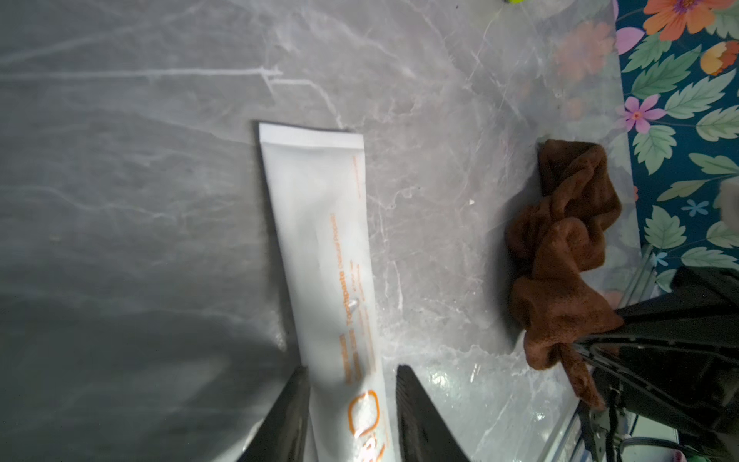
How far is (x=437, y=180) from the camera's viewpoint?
0.543 feet

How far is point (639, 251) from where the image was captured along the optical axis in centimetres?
48.2

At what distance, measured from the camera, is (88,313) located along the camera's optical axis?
3.09 inches

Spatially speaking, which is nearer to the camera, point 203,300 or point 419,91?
point 203,300

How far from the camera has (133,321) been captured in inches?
3.31

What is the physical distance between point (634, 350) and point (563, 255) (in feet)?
0.225

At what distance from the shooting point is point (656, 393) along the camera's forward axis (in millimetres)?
157

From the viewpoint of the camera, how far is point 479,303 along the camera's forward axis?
0.616 feet

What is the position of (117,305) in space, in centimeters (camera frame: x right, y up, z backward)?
(-7.7, -2.2, -8.2)

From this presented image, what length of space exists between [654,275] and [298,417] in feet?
2.443

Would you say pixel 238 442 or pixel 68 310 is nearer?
pixel 68 310

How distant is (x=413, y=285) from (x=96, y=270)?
0.445 ft

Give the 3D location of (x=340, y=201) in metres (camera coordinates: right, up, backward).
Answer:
(-0.009, 0.014, -0.123)

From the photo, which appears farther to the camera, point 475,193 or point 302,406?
point 475,193

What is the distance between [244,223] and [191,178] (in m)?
0.023

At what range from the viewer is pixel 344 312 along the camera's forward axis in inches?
4.60

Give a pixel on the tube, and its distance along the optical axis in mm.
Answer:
[320, 240], 115 mm

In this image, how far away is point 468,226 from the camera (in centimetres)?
18.2
